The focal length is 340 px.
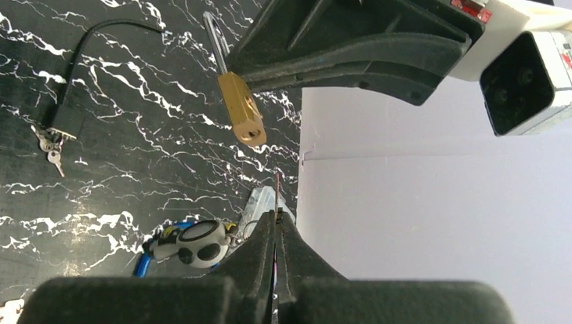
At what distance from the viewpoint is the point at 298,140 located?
920 millimetres

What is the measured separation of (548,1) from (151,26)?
491 mm

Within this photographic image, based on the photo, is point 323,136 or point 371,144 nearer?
point 371,144

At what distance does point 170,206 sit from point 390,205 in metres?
0.507

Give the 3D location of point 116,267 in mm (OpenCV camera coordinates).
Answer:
(-229, 142, 446)

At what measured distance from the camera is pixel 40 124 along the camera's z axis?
0.379 metres

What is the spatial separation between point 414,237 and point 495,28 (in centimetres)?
66.1

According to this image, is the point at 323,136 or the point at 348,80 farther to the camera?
the point at 323,136

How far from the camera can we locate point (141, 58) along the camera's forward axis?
50.5 centimetres

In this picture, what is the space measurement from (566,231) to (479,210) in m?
0.144

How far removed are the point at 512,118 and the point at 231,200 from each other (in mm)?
545

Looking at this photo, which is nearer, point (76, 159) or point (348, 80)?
point (348, 80)

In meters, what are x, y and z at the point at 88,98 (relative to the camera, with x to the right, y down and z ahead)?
(-0.254, -0.081, 0.430)

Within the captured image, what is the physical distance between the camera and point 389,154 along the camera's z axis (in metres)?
0.828

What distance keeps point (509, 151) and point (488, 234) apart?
6.88 inches

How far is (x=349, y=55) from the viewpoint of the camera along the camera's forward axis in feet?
0.577

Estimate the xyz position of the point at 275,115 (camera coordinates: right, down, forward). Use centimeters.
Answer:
(-2.6, -11.1, 82.6)

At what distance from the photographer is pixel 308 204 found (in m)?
0.909

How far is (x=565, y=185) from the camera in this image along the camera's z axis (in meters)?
0.644

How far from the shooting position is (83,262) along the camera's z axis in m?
0.409

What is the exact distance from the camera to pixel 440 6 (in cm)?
16.5

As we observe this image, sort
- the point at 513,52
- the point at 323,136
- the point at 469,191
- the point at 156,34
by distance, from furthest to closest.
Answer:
the point at 323,136 → the point at 469,191 → the point at 156,34 → the point at 513,52

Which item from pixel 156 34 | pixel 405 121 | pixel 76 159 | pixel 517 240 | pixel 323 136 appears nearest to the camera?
pixel 76 159
